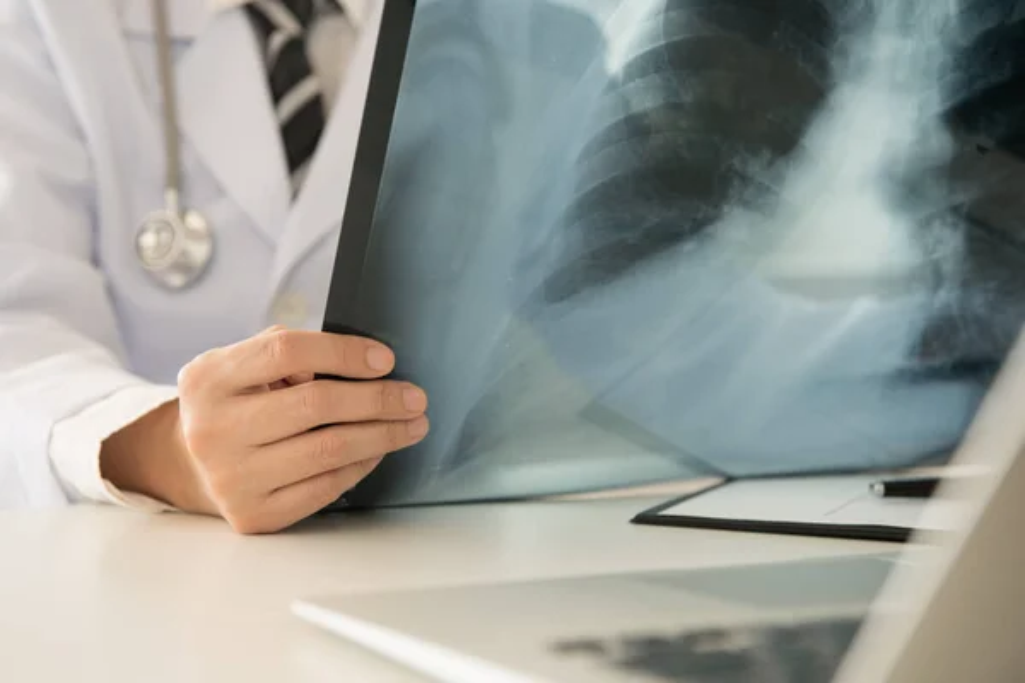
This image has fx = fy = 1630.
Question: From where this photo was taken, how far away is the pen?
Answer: About 41.5 inches

